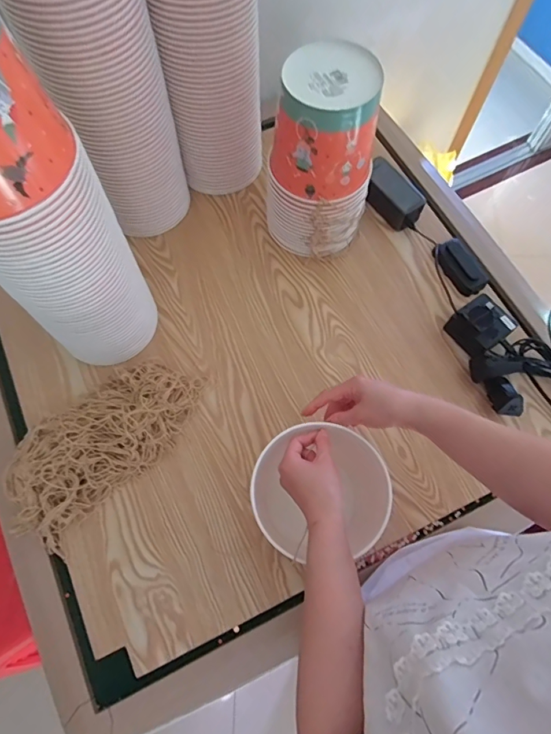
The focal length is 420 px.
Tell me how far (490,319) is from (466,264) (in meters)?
0.122

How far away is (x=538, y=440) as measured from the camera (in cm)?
42.7

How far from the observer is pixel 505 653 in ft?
0.841

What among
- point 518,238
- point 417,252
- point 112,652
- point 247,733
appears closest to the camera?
point 112,652

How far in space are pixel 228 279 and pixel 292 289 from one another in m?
0.113

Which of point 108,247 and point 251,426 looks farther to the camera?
point 251,426

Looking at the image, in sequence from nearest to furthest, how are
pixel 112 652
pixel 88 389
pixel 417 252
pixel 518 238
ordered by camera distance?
pixel 112 652, pixel 88 389, pixel 417 252, pixel 518 238

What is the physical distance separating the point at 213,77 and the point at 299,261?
0.982 ft

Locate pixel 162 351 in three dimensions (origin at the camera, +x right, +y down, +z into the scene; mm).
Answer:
(-186, -23, 691)

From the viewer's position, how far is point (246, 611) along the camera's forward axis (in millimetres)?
555

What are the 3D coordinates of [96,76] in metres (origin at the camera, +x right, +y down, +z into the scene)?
(-0.223, -0.359, 0.545)

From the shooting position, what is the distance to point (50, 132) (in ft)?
1.276

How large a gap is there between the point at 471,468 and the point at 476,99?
1.328 metres

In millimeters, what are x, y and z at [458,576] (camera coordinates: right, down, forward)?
(157, 181, 357)

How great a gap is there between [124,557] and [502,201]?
1981 mm

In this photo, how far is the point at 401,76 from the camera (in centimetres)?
136.3

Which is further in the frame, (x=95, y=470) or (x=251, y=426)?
(x=251, y=426)

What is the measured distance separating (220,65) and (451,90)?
3.282 feet

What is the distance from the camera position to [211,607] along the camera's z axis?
555mm

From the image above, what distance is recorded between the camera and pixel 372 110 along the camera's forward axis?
22.56 inches

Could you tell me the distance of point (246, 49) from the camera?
636 millimetres

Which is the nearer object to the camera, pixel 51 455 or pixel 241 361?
pixel 51 455

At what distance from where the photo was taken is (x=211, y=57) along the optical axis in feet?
2.066
